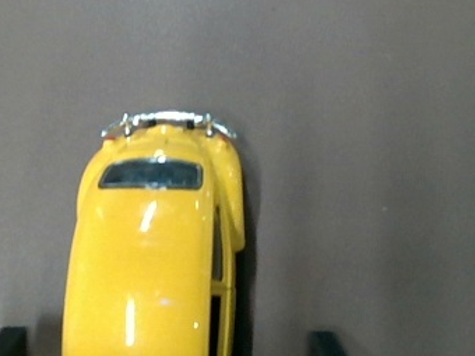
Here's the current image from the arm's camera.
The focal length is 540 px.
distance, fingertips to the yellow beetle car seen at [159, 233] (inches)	2.1
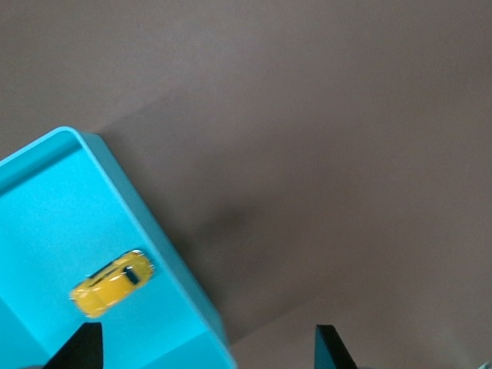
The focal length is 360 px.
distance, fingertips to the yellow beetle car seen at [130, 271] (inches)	10.9
